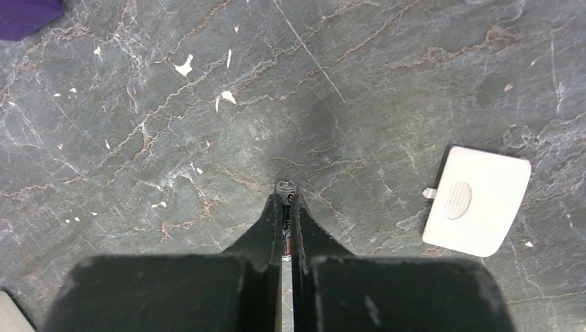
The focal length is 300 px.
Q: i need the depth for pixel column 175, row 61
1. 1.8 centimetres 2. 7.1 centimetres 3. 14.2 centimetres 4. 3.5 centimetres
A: 3.
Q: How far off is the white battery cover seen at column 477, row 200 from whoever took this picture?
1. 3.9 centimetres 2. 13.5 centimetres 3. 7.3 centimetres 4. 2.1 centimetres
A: 2.
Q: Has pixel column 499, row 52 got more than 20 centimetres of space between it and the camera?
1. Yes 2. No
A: 2.
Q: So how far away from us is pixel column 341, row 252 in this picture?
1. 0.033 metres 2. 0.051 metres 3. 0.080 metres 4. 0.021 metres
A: 3.
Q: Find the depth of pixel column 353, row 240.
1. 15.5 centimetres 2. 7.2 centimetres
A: 1.
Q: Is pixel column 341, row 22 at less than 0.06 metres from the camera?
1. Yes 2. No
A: 2.
